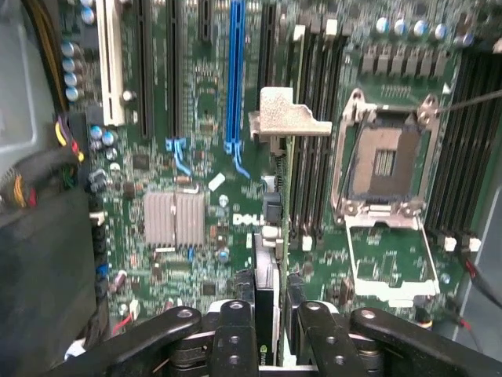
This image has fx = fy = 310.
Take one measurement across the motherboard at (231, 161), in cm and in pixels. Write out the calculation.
Actual size: about 30.9 cm
Edge pixels: (90, 161), (494, 161)
Apparent size = 494 - 90 = 404 px
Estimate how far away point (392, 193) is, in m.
0.241
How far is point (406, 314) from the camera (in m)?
0.278
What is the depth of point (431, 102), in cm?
22.6
